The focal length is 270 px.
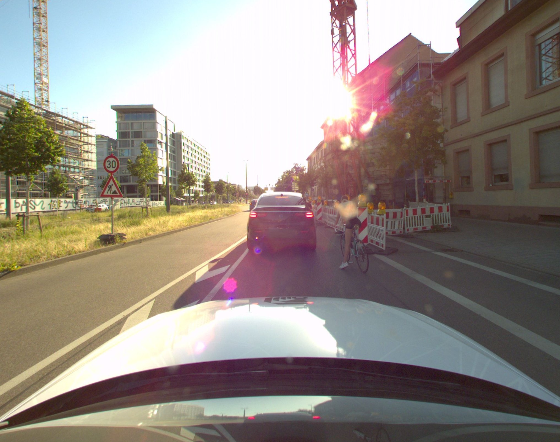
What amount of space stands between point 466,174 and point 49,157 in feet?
64.9

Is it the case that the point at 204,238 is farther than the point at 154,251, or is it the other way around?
the point at 204,238

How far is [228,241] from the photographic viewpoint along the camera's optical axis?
9502mm

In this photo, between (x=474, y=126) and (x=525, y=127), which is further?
(x=474, y=126)

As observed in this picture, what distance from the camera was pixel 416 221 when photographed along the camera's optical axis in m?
10.7

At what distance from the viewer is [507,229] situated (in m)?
9.82

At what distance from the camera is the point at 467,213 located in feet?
46.6

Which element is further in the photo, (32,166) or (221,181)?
(221,181)

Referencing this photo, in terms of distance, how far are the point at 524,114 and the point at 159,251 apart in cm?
1445

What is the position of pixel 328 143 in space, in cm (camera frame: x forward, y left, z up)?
(4652, -870, 1381)

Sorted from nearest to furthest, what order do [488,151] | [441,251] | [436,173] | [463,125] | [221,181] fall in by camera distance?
[441,251] → [488,151] → [463,125] → [436,173] → [221,181]

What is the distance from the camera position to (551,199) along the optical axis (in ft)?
31.8

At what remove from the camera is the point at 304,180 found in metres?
43.7

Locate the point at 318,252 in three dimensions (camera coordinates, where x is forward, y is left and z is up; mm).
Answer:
(7541, -1084, -852)

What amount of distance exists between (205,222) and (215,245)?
7.75 m

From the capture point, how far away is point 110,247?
8.20 meters

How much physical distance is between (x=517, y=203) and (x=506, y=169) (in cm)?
163

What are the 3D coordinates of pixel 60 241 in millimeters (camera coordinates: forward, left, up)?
(9165, 7414, -646)

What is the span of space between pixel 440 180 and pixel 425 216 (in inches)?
165

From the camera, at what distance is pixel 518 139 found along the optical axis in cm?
1064

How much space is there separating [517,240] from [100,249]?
12.3m

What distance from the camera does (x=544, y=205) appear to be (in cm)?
992

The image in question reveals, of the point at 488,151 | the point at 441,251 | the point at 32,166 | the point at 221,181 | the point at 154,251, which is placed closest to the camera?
the point at 441,251
